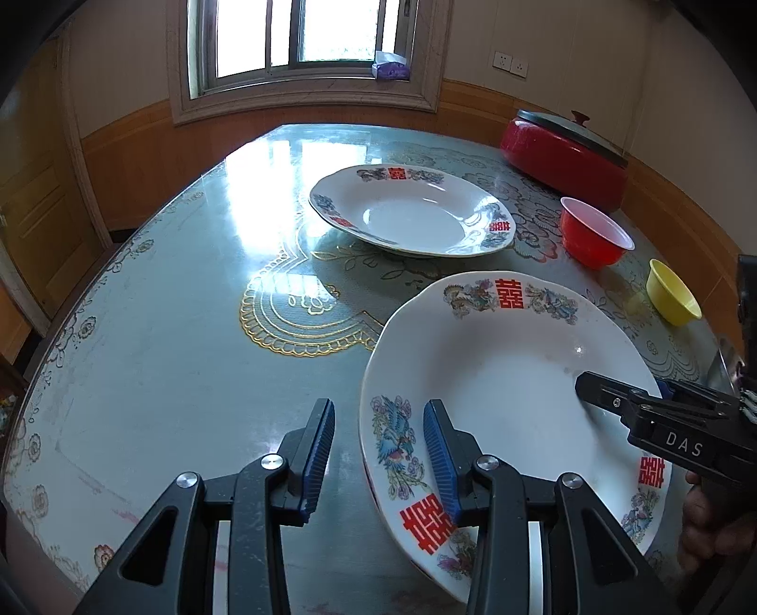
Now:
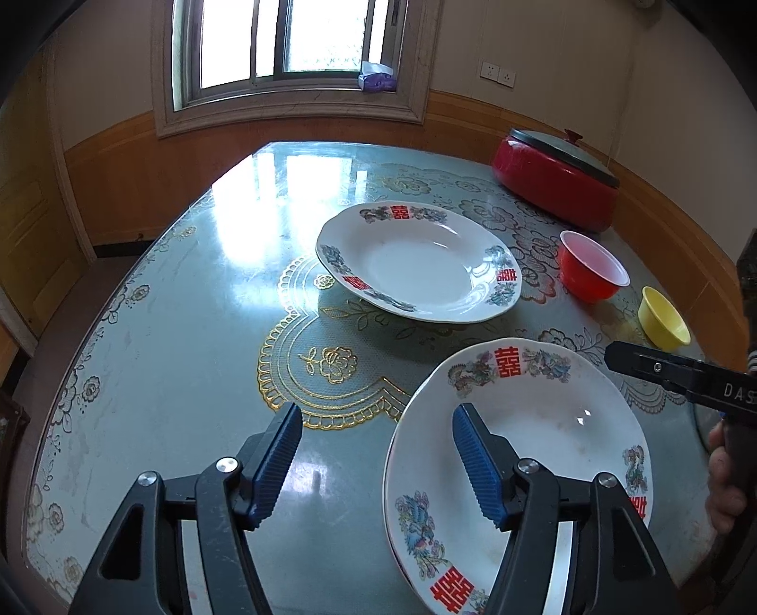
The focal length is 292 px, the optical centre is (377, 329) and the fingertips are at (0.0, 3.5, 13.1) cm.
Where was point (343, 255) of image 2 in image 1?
[335, 204]
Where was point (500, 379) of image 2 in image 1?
[501, 309]
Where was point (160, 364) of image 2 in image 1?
[153, 303]
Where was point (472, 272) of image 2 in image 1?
[464, 222]
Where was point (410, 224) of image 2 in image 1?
[407, 184]
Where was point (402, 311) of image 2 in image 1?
[386, 244]
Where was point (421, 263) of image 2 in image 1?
[414, 217]
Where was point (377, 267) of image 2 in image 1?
[370, 217]
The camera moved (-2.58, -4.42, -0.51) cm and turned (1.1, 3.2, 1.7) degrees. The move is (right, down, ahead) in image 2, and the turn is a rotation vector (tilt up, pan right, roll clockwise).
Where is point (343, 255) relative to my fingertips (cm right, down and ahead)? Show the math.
Same point in image 1: (335, 204)
Lens distortion: too large to triangulate
Depth ≈ 26.5 cm
Right of the camera ≈ -3.1 cm
Down from the camera ≈ -6.9 cm
Offset = (right, down, depth) - fingertips = (-3.1, -6.9, 26.5) - (0.0, 3.5, 13.1) = (-3.1, -10.4, 13.4) cm
Would closing now pinch that exact spot? no
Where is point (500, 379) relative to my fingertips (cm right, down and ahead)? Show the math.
Same point in image 1: (501, 309)
Lens distortion: too large to triangulate
Depth ≈ 18.3 cm
Right of the camera ≈ 8.4 cm
Down from the camera ≈ 3.4 cm
Offset = (right, down, depth) - fingertips = (8.4, 3.4, 18.3) - (0.0, 3.5, 13.1) = (8.4, -0.1, 5.2) cm
Would closing now pinch that exact spot? no
